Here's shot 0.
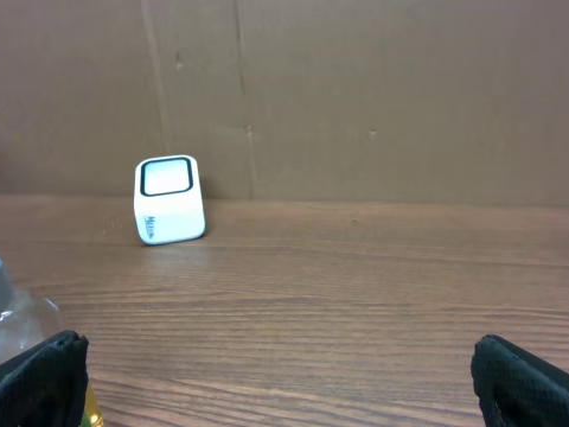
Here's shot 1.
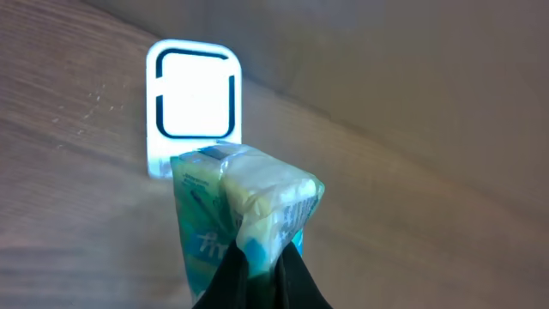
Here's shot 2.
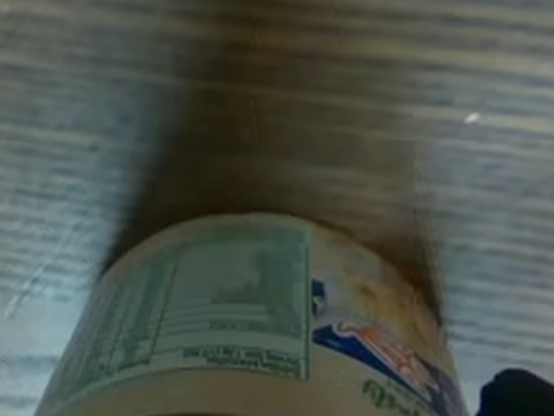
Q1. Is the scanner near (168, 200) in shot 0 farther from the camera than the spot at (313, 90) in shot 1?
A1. yes

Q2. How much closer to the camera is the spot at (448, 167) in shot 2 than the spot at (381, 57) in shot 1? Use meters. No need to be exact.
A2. 0.29

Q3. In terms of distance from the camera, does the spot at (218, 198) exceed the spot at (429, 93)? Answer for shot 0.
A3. yes

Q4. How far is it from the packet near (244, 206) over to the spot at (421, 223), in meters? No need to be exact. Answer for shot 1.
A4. 0.41

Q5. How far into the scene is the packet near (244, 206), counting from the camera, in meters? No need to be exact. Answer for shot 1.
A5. 0.09

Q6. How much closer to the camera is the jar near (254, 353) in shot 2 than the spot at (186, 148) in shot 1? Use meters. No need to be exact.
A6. 0.15

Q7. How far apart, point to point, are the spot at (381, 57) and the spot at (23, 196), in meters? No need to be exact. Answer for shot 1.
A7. 0.48

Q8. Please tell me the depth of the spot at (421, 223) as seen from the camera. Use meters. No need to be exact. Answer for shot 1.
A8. 0.41

